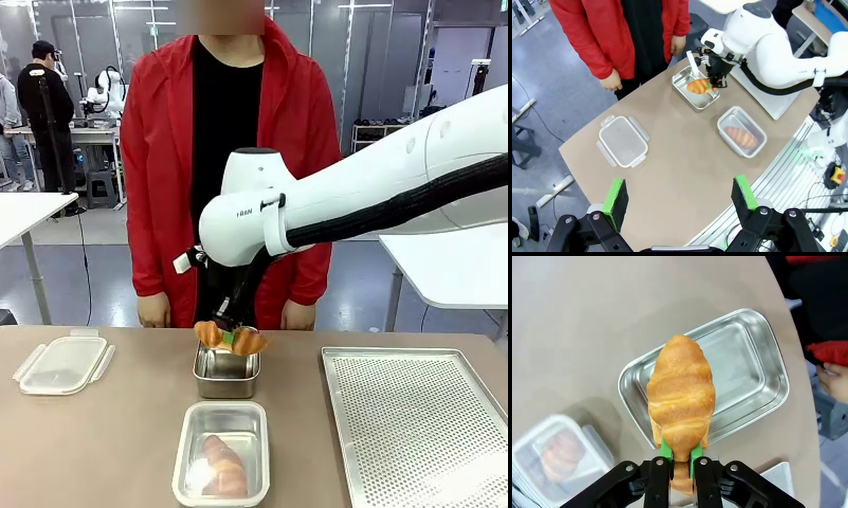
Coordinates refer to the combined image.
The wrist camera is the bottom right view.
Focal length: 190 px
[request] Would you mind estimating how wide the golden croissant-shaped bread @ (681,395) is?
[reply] Roughly 41 mm
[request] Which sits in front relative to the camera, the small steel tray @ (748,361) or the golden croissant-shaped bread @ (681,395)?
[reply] The golden croissant-shaped bread
